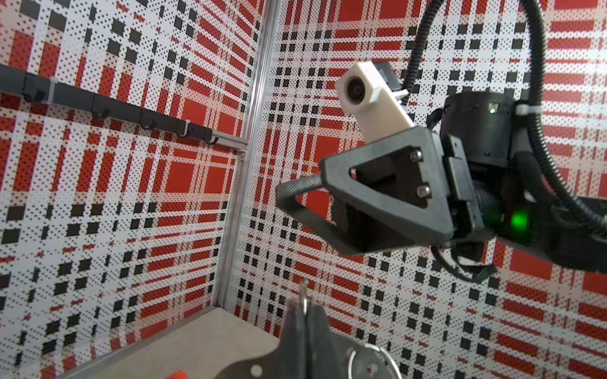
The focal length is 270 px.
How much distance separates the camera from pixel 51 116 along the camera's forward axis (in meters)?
0.41

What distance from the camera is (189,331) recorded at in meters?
0.67

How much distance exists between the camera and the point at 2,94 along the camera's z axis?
0.36m

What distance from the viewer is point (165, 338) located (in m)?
0.63

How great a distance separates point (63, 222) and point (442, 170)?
592 millimetres

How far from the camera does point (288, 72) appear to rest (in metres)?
0.79

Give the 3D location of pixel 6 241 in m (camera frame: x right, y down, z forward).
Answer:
(-0.449, 0.073, 0.416)

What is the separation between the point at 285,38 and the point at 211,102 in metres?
0.31

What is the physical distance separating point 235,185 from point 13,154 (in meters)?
0.49

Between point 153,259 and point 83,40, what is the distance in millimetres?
440

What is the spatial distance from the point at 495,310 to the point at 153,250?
30.10 inches

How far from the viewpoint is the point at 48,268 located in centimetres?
47.4

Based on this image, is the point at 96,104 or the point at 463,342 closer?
the point at 96,104

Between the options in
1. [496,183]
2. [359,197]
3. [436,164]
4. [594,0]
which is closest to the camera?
[359,197]

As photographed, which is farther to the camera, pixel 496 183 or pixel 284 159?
pixel 284 159

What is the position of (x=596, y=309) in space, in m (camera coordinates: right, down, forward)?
(0.547, 0.208, 0.510)

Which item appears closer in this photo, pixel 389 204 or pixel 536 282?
pixel 389 204

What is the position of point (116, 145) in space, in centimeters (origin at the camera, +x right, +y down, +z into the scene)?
(-35.7, -8.0, 50.9)

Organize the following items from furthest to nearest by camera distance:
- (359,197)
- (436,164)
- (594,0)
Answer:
(594,0), (436,164), (359,197)

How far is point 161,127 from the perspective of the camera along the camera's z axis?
1.754 feet

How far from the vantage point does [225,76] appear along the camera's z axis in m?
0.70

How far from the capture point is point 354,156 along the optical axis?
0.15 metres

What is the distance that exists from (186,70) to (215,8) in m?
0.17
